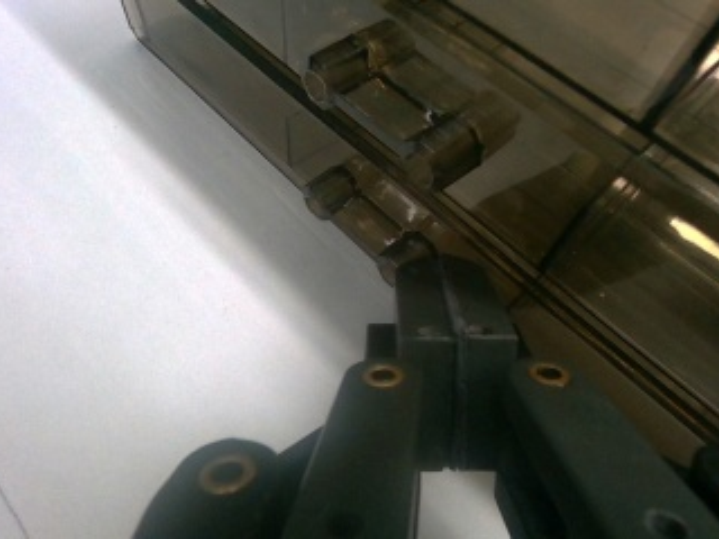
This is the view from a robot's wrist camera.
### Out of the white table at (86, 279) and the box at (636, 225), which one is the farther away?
the white table

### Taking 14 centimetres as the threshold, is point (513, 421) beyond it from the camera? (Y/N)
N

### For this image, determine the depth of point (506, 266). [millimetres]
80 millimetres

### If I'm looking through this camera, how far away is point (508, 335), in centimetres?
7 centimetres

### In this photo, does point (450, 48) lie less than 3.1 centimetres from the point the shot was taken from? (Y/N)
N

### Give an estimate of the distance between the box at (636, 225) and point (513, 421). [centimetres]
3 centimetres

